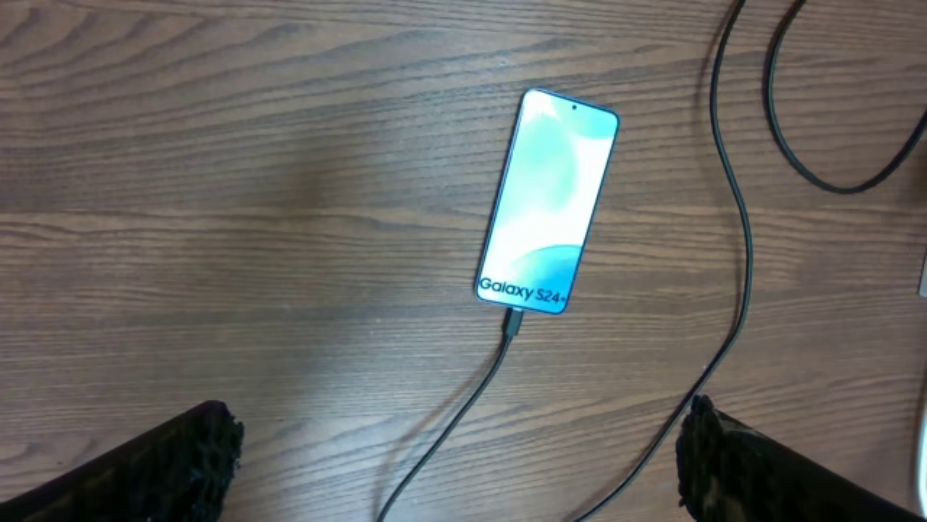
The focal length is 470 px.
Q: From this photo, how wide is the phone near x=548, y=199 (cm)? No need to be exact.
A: 8 cm or so.
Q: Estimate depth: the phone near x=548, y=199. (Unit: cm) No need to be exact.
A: Somewhere near 35 cm.
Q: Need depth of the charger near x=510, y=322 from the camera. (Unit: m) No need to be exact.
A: About 0.37 m from the camera.
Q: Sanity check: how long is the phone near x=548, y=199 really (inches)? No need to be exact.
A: Best guess, 6 in.
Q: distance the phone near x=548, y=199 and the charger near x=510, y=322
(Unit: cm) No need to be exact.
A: Estimated: 10 cm.
